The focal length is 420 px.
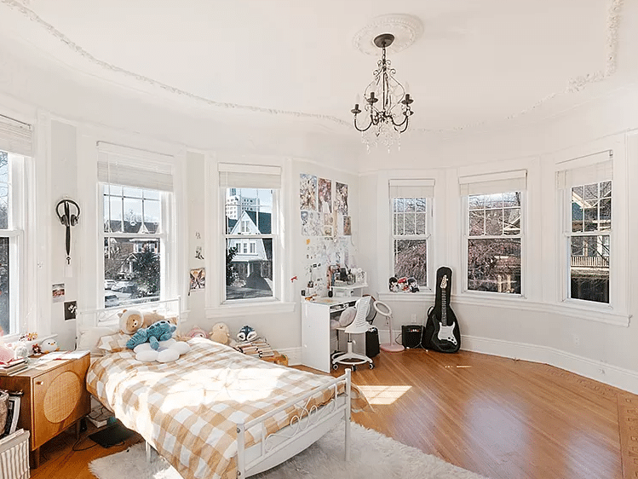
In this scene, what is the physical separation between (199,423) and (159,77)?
266 cm

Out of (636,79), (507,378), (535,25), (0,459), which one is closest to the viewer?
(0,459)

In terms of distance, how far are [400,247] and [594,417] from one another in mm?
2990

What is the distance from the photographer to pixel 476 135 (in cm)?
538

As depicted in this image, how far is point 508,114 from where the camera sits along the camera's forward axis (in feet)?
14.9

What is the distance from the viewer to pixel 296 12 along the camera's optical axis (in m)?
2.52

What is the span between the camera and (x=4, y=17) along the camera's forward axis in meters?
2.45

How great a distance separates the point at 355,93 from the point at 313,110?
59 cm

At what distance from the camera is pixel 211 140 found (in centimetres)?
446

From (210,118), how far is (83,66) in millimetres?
1405

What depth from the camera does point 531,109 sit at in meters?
4.39

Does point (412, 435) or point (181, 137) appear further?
point (181, 137)

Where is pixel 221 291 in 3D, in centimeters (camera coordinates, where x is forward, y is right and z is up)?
(452, -109, -58)

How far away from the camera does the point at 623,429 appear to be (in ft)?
10.6

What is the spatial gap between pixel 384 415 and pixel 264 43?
2985 millimetres

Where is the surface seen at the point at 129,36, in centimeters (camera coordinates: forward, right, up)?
(272, -124, 131)

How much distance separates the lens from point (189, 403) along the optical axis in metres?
2.37

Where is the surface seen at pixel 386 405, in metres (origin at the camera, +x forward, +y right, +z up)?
(3.66, 0.58, -1.47)

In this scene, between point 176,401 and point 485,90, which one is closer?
point 176,401

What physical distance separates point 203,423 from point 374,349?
3230 millimetres

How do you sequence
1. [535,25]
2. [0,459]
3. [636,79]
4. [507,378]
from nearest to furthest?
1. [0,459]
2. [535,25]
3. [636,79]
4. [507,378]

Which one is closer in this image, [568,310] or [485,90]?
[485,90]

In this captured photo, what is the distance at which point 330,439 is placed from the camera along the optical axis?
296 cm
